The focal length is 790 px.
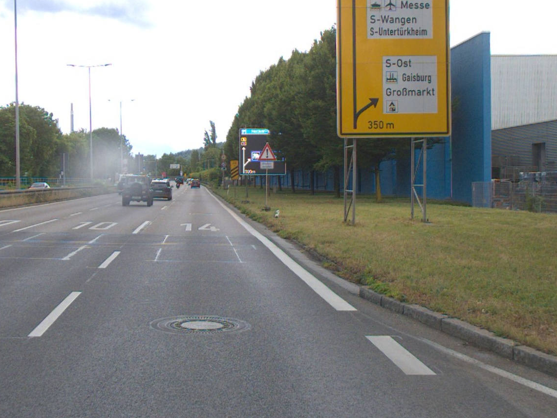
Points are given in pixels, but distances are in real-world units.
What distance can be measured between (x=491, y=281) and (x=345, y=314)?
2.10 meters

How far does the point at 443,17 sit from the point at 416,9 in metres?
0.83

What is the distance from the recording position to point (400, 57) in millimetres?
22727

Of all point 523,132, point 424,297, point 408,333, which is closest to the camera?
point 408,333

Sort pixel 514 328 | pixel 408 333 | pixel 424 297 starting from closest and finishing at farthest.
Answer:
pixel 514 328 → pixel 408 333 → pixel 424 297

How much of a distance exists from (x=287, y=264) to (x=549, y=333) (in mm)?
7600

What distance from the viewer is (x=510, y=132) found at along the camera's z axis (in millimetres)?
65895

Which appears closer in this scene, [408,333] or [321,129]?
[408,333]

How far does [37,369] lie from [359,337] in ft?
10.5

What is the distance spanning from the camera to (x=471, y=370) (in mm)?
6605

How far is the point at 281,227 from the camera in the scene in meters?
24.0

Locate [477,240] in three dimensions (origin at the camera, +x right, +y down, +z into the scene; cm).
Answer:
(395, 59, 1616)

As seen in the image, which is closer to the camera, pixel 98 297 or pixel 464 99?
pixel 98 297

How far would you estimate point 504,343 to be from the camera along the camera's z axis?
733cm

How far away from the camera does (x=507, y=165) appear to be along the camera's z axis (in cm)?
5948

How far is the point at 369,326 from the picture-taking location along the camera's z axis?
27.5 ft

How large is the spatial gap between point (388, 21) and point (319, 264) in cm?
1024

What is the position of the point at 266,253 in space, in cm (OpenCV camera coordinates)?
(-26, 89, 1648)

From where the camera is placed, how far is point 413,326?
8.45 metres

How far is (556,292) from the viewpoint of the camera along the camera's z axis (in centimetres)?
906

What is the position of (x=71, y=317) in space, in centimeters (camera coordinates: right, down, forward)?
(-226, 113, 849)

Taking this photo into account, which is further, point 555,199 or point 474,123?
point 474,123

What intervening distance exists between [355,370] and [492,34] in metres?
38.8
